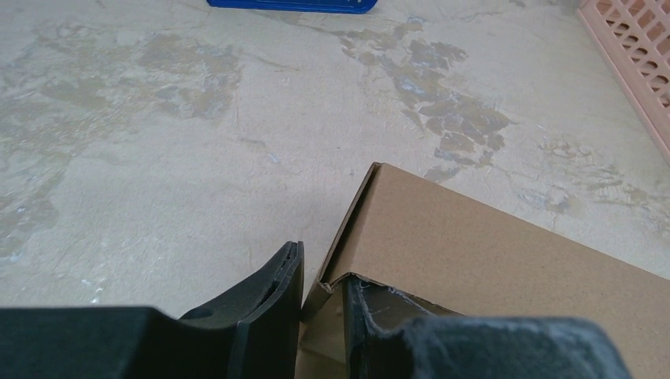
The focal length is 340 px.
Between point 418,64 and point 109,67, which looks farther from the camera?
point 418,64

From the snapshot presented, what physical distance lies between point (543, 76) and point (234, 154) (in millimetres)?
309

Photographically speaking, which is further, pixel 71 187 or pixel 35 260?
pixel 71 187

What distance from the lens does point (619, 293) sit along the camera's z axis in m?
0.111

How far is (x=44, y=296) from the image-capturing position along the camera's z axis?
159 millimetres

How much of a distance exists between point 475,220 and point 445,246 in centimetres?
1.9

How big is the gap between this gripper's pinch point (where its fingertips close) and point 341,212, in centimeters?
6.7

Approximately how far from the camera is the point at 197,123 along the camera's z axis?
0.737 ft

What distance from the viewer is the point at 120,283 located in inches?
6.62

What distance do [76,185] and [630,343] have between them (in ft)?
0.835

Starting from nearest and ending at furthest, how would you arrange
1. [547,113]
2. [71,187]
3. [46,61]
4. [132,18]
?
[71,187] < [46,61] < [132,18] < [547,113]

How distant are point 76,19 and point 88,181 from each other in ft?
0.479

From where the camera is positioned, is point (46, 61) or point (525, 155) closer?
point (46, 61)

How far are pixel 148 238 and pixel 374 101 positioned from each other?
18.4 cm

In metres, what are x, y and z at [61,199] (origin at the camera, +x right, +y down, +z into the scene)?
(-0.152, 0.004, 0.182)

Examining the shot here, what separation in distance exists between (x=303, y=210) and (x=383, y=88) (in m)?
0.132

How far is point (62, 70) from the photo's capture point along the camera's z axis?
22.4 cm

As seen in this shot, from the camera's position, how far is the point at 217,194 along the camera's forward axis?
0.202m

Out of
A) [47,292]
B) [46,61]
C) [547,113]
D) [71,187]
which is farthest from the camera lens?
[547,113]

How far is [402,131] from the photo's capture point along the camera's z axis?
10.20 inches

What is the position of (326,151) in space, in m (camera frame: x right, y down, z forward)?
(-0.009, -0.029, 0.235)

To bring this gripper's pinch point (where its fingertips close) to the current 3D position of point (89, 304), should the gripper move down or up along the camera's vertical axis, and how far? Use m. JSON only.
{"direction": "down", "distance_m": 0.030}

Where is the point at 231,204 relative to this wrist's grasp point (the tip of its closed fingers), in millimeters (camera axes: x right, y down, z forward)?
(-57, -18, 53)

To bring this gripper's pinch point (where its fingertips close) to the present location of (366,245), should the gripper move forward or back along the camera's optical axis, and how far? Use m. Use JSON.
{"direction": "back", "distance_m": 0.047}

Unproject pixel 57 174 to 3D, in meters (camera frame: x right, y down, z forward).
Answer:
(-0.159, -0.011, 0.189)

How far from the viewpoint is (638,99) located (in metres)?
0.339

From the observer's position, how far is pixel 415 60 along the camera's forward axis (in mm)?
307
